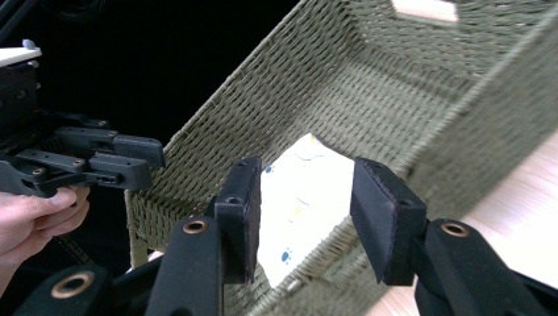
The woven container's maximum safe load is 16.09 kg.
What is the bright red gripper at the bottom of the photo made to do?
The gripper is black, not red.
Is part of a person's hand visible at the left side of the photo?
Yes, at the left edge.
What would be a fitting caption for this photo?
A black gripper reaches toward a white item with small blue marks in a woven basket.
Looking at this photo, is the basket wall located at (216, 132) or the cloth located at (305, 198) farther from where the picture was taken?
The basket wall
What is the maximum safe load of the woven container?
Its maximum safe load is 16.09 kg.
